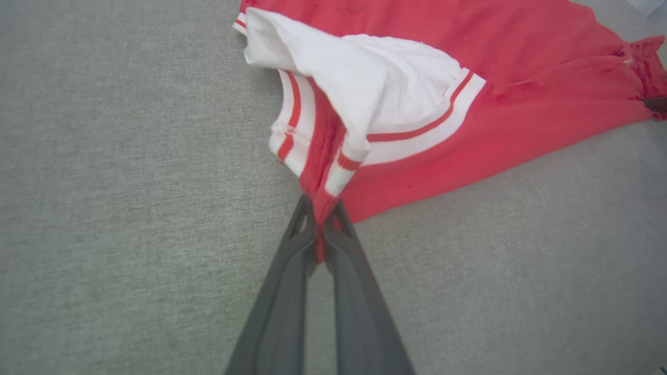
Tell me if the spot at (218,251) is farther away than the garment at (521,78). Reply YES or NO.
NO

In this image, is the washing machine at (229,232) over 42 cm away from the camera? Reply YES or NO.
no washing machine in this image

Need to know the nearer one: the spot at (429,13) or the spot at (175,30).
spot at (175,30)

